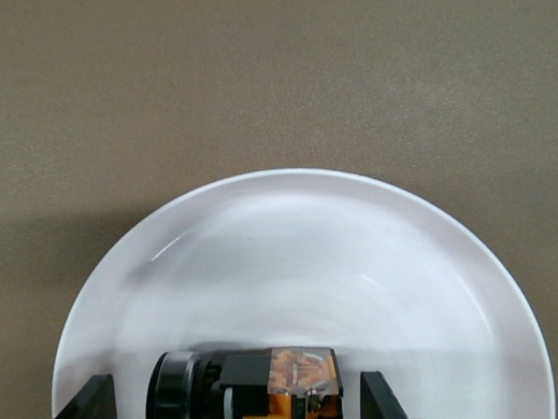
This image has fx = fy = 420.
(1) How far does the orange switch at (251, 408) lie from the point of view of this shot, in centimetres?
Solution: 13.3 centimetres
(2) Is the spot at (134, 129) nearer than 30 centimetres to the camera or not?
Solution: yes
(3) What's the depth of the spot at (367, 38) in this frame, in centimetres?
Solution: 15.9 centimetres
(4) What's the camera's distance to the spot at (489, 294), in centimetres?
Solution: 15.2 centimetres
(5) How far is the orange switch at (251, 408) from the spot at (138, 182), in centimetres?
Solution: 9.5 centimetres
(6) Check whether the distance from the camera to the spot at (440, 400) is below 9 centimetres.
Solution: no
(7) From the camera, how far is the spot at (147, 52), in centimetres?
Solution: 16.1 centimetres
